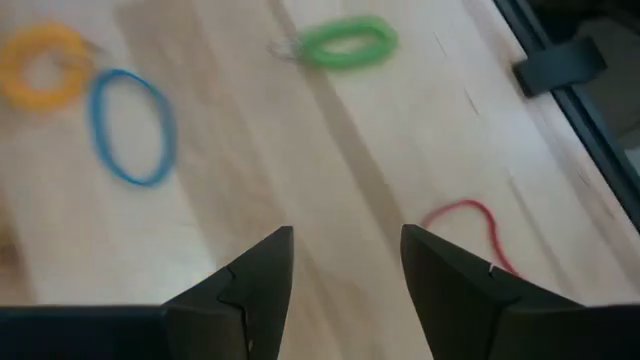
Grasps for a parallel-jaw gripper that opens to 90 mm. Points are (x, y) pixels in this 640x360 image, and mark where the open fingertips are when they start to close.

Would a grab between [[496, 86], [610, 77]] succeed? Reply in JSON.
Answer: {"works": false, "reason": "slips"}

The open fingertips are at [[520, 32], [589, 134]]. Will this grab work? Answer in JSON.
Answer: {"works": true}

